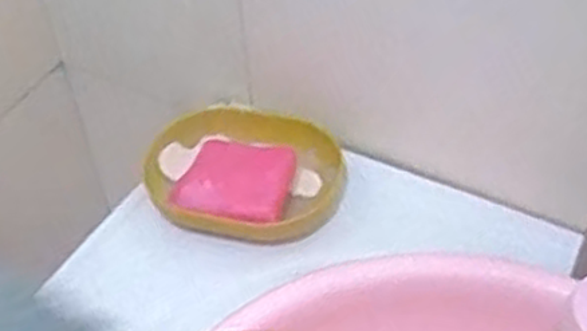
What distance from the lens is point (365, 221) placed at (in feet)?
2.059

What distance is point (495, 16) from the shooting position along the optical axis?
0.618 metres

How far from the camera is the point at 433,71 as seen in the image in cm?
64.3

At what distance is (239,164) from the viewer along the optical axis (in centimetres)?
60.6

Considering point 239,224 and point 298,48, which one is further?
point 298,48

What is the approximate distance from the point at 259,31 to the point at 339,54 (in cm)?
5.9

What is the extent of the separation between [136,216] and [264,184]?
0.103 m

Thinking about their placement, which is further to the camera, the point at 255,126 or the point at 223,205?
the point at 255,126

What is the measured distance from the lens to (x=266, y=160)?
603mm

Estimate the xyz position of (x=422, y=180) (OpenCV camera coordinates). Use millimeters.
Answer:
(89, 10, 628)

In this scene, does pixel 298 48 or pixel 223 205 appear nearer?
pixel 223 205

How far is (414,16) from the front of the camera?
0.625m

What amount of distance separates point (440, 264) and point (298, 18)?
207mm

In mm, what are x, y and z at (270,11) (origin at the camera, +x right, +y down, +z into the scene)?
(-16, -106, 621)

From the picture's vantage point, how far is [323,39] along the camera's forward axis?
0.636m

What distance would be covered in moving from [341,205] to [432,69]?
0.117 metres

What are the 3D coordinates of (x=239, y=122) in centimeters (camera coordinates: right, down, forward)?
(-3.9, -3.1, 64.8)

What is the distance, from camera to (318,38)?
2.085 ft

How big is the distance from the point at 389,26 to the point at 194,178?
0.171 metres

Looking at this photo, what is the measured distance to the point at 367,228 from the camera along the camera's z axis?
627 mm
